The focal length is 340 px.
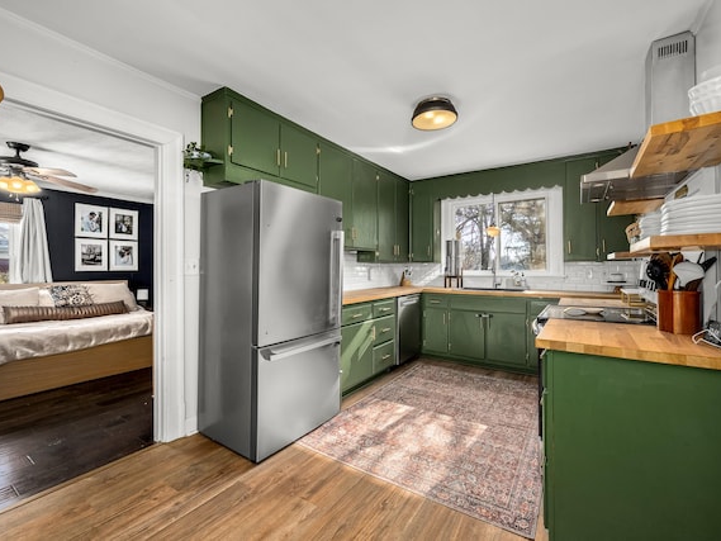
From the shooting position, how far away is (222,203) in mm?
2348

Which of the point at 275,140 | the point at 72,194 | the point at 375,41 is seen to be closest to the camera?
the point at 375,41

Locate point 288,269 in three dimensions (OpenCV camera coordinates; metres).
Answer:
(-0.47, -0.01, 2.26)

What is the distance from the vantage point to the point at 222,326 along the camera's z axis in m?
2.32

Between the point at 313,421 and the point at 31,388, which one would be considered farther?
the point at 31,388

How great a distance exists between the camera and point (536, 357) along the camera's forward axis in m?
3.44

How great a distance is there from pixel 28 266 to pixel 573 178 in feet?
22.9

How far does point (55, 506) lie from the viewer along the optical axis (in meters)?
1.75

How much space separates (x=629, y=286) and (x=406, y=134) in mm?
2881

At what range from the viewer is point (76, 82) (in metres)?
1.97

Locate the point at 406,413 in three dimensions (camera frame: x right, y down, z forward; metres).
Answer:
(0.38, 1.16, 2.72)

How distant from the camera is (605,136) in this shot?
3.08m

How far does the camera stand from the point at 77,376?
3567mm

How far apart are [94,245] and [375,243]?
178 inches

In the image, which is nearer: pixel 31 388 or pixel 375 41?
pixel 375 41

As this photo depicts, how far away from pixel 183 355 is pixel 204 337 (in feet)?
0.60

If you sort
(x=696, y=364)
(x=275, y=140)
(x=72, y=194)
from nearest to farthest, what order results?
(x=696, y=364) → (x=275, y=140) → (x=72, y=194)

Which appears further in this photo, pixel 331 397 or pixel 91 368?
pixel 91 368

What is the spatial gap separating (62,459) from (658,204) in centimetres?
447

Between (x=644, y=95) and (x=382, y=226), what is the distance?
2670 millimetres

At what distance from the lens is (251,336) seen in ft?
6.96

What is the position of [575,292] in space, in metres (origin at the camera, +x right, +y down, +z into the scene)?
(2.46, 0.25, 3.75)

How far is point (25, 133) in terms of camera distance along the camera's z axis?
3.23 metres
